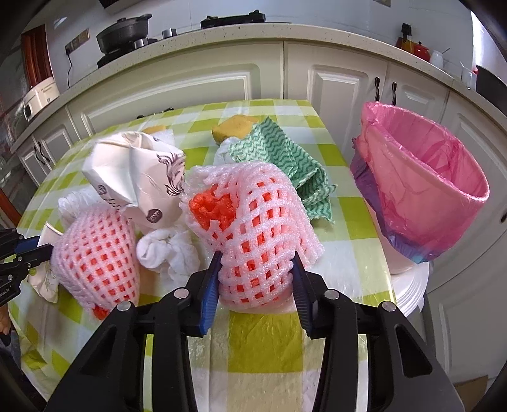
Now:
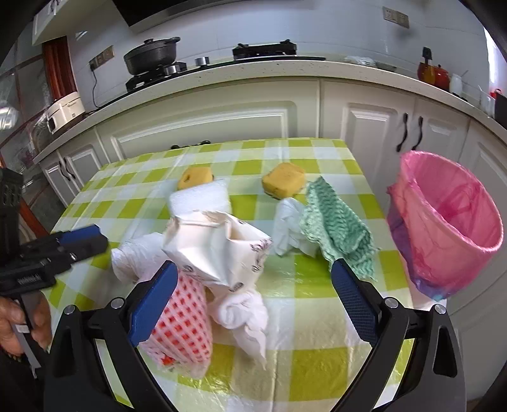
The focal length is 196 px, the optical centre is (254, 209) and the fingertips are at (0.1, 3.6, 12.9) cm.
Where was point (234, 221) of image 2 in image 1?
[147, 137]
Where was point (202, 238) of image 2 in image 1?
[117, 158]
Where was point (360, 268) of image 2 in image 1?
[314, 211]
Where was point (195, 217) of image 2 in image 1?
[113, 138]
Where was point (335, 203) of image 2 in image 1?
[284, 143]
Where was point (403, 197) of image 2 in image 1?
[365, 140]
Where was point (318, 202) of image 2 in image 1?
[266, 143]
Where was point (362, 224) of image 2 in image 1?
[314, 162]
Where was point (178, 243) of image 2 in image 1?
[92, 161]
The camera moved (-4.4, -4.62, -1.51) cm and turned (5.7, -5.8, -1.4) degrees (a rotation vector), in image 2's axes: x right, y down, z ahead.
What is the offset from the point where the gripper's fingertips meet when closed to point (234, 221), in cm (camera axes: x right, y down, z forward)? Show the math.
Same point in image 1: (147, 137)
Lens distortion: too large to triangulate
Depth by eye ≈ 13.6 cm
Right of the camera = (x − centre x) × depth / focal length = (234 − 254) × 13.6 / 196 = -1.4 cm
Down from the camera = (y − centre y) × depth / focal length = (221 − 209) × 13.6 / 196 = 0.8 cm
From the fingertips = (right, down, depth) − fingertips = (-1.4, 0.8, 13.6) − (0.1, 3.6, 12.9) = (-1.5, -2.8, 0.7) cm
Between the fingers? no
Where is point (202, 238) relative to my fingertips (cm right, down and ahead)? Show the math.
Same point in image 1: (117, 158)
Lens distortion: too large to triangulate
Depth by eye ≈ 12.8 cm
Right of the camera ≈ -3.6 cm
Down from the camera ≈ 1.9 cm
From the fingertips = (right, down, depth) − fingertips = (-3.6, 1.9, 12.8) − (0.1, 3.6, 12.9) = (-3.7, -1.7, -0.1) cm
Between the fingers? maybe
